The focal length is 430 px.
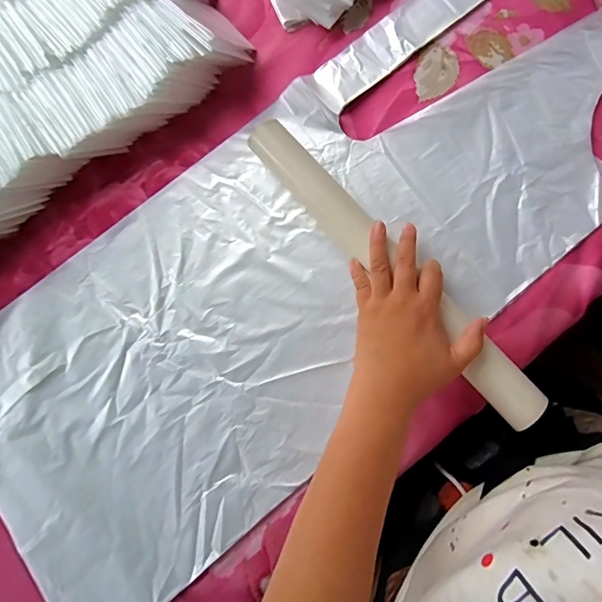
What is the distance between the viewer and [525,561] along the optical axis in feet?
0.795

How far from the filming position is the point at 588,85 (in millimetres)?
364

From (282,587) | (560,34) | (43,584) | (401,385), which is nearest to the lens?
(282,587)

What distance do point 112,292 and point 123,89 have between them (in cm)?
19.8

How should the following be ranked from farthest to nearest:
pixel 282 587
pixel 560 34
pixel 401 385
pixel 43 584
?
pixel 43 584 → pixel 560 34 → pixel 401 385 → pixel 282 587

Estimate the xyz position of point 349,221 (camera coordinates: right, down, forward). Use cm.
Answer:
(4.8, -7.7, 39.7)

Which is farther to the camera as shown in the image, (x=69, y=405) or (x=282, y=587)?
(x=69, y=405)

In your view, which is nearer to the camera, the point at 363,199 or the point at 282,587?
the point at 282,587

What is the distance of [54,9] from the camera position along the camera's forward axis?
1.451 feet

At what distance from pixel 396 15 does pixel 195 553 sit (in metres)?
0.554

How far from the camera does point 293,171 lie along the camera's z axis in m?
0.405

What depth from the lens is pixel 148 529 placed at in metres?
0.453

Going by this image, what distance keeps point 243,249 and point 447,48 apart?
0.300m

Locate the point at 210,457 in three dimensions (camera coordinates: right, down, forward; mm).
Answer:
(-74, 136, 442)

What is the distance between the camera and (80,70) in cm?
43.8

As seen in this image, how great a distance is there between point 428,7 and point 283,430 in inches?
17.81

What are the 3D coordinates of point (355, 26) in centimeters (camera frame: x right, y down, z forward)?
(5.9, -29.9, 42.3)

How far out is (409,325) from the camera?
0.339 m

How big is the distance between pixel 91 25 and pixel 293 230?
0.282 m

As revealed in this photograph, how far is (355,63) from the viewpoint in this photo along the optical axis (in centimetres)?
41.9

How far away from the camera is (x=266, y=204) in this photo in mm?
438

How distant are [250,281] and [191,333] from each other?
0.245ft
